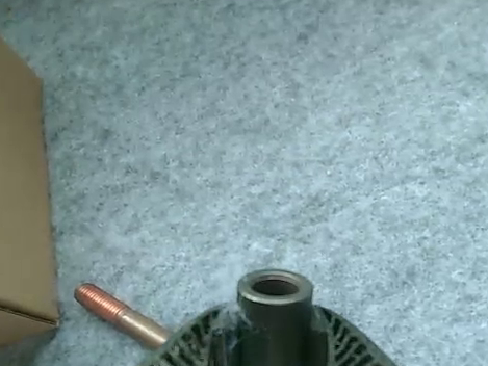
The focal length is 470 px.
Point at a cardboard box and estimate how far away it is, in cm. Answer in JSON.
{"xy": [3, 290], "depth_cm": 17.6}
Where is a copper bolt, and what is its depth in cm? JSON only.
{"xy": [103, 305], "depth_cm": 19.9}
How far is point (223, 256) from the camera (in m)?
0.206
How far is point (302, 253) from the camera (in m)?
0.200
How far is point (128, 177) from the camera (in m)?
0.230
